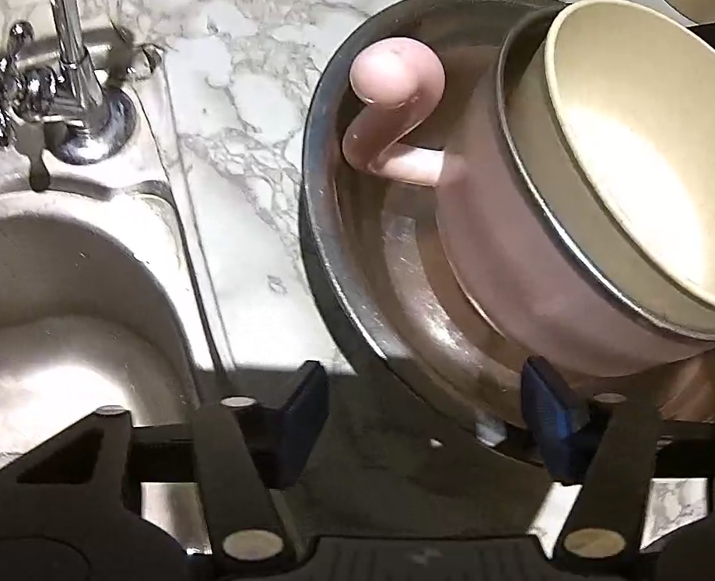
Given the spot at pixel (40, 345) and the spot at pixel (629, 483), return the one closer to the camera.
spot at pixel (629, 483)
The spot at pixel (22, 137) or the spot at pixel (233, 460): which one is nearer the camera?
spot at pixel (233, 460)
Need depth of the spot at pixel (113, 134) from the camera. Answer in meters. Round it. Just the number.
0.23
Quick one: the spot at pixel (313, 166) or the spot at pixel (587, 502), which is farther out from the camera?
spot at pixel (313, 166)
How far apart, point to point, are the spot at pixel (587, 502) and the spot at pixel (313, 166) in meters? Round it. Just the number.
0.12
